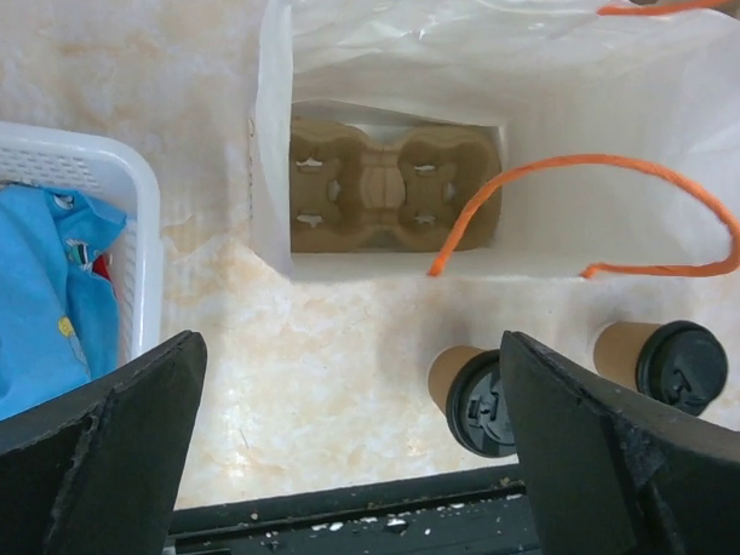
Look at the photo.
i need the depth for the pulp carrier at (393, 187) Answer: 44 cm.
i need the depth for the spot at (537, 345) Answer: 13 cm.
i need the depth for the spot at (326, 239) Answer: 45 cm.
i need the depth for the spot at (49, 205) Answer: 38 cm.
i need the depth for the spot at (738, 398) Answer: 62 cm.
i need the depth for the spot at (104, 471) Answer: 9 cm.
